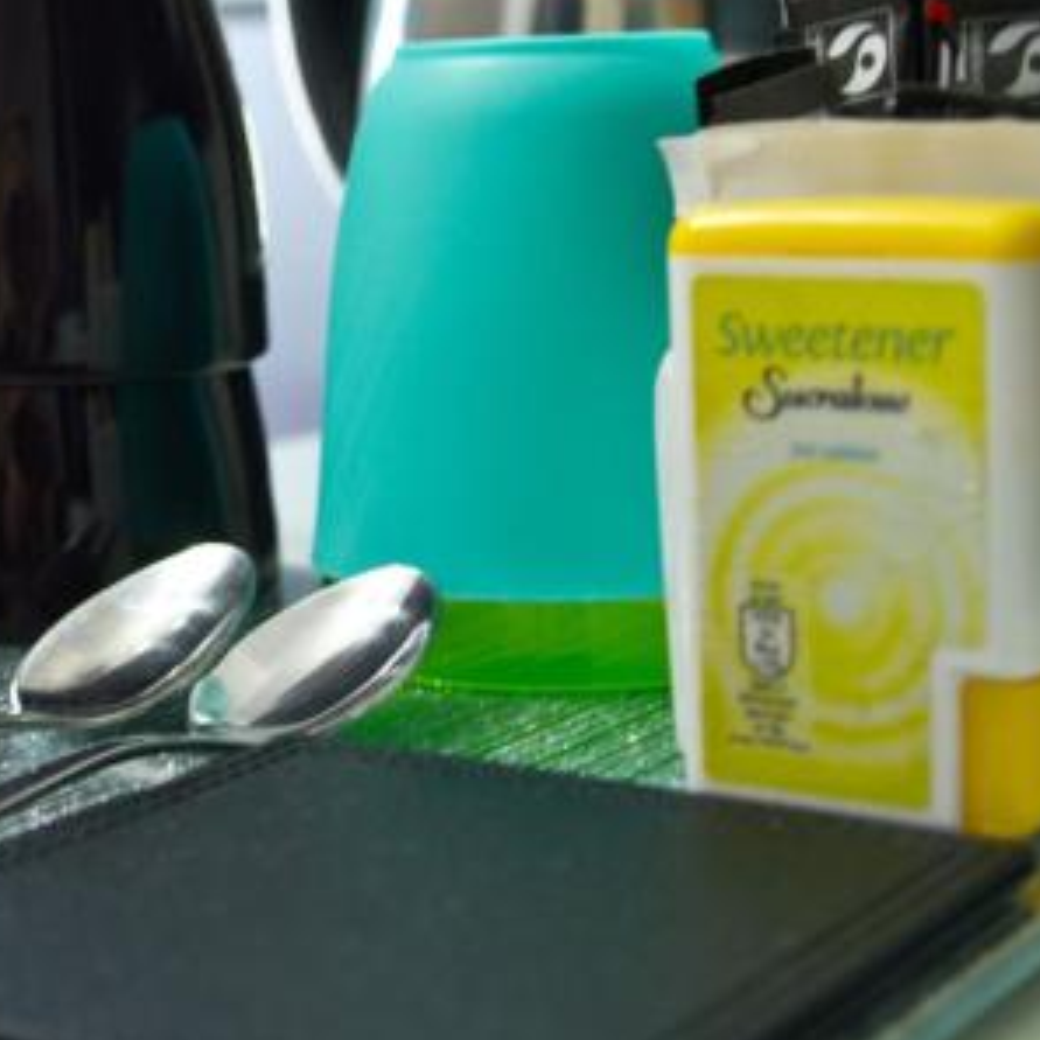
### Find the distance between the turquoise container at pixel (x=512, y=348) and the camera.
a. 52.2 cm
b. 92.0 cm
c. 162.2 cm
a

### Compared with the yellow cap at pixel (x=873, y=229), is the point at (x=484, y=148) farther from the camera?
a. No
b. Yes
b

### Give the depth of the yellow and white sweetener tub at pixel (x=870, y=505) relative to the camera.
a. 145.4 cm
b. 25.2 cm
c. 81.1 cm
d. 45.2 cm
d

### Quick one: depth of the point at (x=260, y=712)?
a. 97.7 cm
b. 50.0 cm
b

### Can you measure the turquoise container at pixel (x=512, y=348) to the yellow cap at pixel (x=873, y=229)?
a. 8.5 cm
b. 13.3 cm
a

